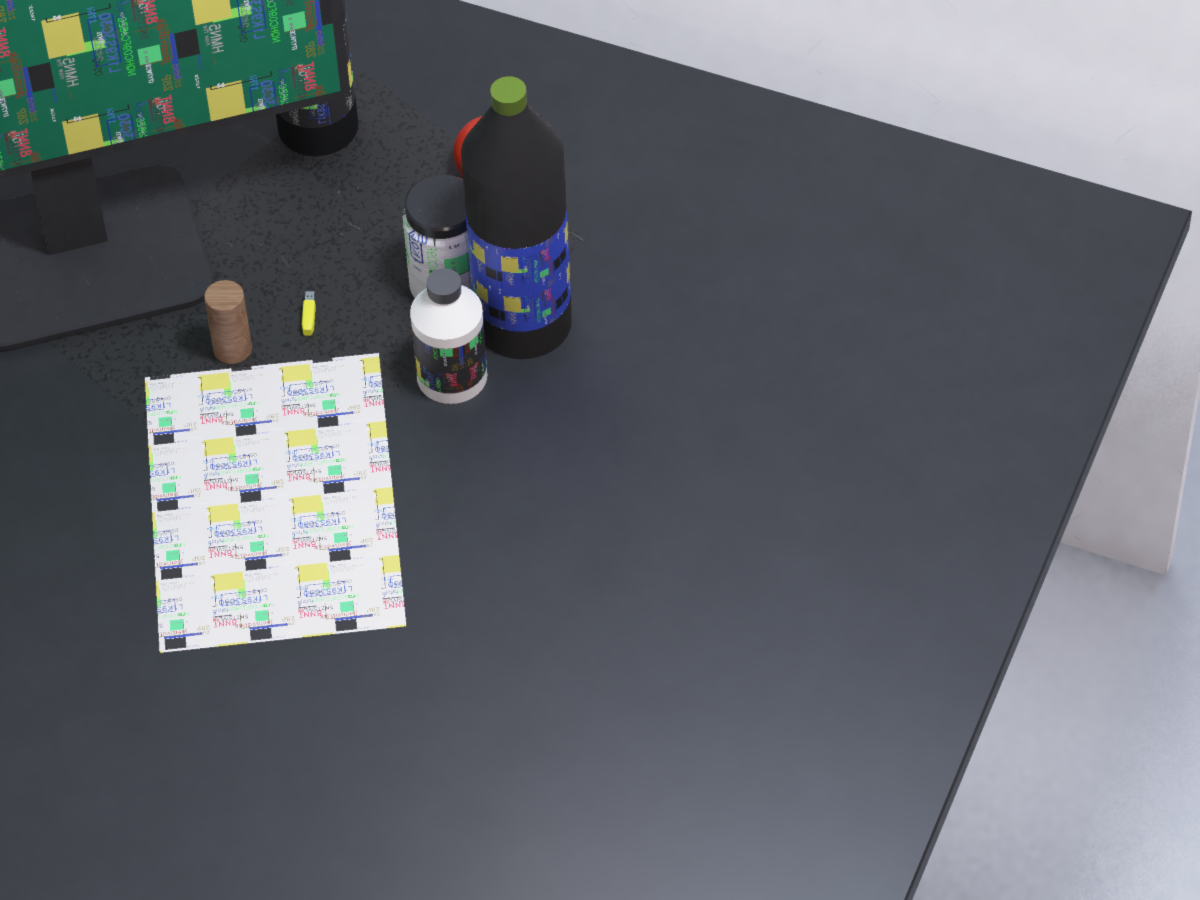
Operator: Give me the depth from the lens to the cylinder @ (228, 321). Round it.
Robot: 3.4m
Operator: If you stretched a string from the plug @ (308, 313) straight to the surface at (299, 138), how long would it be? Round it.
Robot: 0.2m
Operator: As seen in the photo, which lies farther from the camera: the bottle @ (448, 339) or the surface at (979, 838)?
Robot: the surface at (979, 838)
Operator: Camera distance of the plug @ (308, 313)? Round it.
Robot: 3.5m
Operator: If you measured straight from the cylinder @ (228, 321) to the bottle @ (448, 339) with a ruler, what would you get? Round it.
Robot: 0.2m
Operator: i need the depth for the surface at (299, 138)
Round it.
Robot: 3.6m
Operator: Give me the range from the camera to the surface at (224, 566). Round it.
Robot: 3.3m
